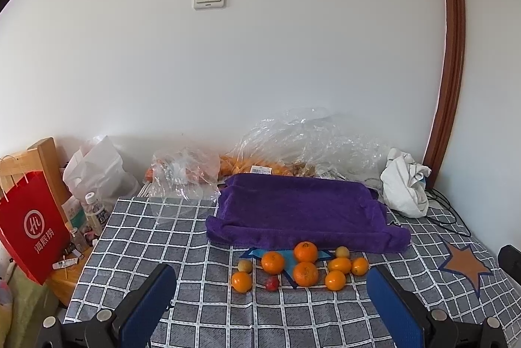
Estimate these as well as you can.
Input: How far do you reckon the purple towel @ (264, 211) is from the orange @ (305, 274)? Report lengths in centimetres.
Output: 19.6 cm
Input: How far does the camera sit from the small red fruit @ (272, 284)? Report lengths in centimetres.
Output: 33.6 cm
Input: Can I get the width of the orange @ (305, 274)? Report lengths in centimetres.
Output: 4.1 cm
